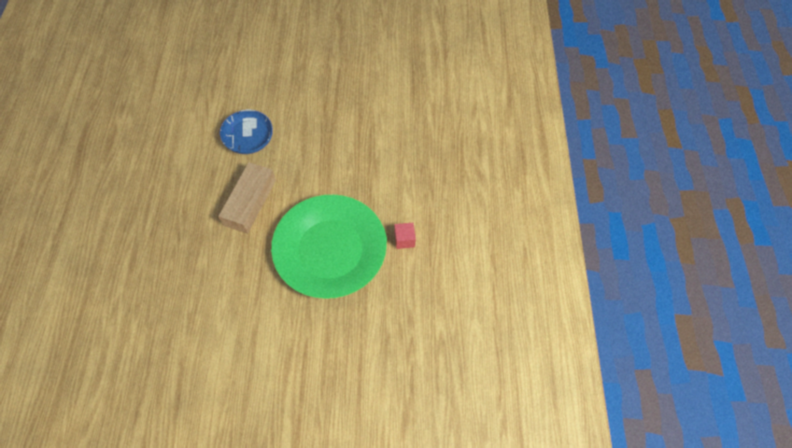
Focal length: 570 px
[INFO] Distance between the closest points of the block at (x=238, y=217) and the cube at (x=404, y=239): 20.8 centimeters
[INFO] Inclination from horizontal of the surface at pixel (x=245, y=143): 0°
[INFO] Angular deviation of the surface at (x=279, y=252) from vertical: 64°
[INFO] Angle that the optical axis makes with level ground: 63°
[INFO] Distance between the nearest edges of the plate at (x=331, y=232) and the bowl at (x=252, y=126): 12.2 centimeters
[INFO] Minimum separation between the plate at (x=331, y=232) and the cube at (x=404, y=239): 1.4 centimeters
